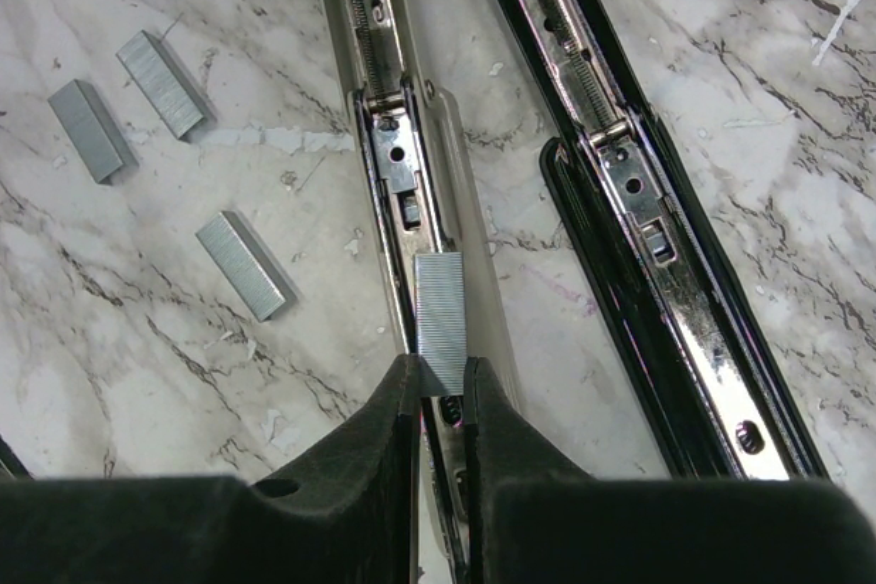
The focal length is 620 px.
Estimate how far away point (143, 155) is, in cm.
20.7
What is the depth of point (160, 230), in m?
0.21
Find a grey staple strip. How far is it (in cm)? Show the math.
Position in the image: (440, 265)
Endpoints: (438, 252), (443, 396)
Size in pixels = sqrt((443 - 438)^2 + (396 - 252)^2) = 144 px
Actual size: about 3.6 cm
Distance = focal length * actual size / size in pixels = 620 * 3.6 / 144 = 15.5 cm
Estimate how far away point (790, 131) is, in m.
0.18
